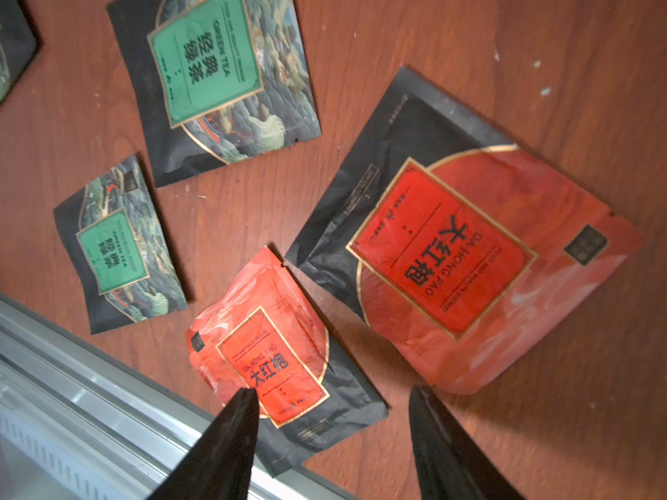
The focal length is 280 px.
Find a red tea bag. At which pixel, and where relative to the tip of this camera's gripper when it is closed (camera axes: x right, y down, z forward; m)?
(447, 251), offset (0.039, -0.049, 0.003)

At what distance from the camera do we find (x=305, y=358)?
0.13 metres

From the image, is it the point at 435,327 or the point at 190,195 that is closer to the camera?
the point at 435,327

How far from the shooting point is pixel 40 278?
197 millimetres

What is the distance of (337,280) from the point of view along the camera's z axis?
0.12m

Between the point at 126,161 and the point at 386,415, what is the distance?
0.566ft

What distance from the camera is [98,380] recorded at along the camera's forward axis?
0.641 ft

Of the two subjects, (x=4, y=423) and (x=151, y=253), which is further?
(x=4, y=423)

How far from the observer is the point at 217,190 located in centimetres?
13.1

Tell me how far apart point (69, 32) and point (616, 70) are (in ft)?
0.76

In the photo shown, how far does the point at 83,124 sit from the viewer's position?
0.501 ft

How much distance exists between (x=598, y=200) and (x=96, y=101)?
22.1 cm

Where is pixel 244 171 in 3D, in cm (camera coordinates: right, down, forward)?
(-3.9, -3.3, 12.4)

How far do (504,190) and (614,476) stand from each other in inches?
4.02

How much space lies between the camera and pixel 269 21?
0.11m

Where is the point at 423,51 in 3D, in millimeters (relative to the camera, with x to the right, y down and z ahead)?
(30, -62, 92)

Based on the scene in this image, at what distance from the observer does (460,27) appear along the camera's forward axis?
87 millimetres

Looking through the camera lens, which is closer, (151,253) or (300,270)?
(300,270)
